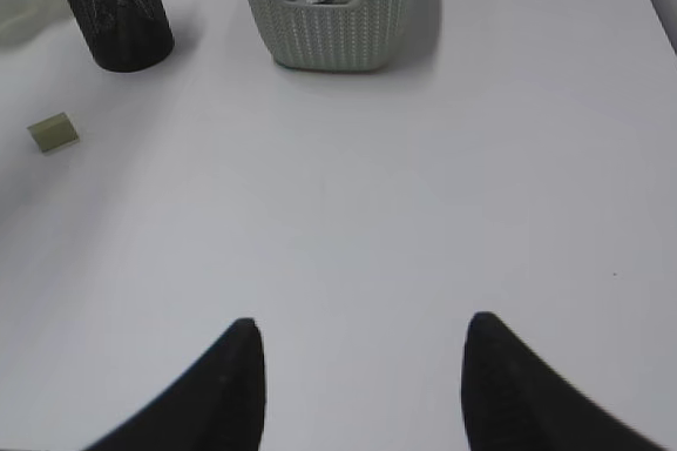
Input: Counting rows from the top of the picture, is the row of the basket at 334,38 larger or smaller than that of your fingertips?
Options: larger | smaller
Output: smaller
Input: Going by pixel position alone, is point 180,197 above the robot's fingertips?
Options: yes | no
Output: yes
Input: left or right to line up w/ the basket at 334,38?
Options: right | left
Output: left
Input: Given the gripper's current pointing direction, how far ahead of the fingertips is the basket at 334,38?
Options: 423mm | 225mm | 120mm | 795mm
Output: 423mm
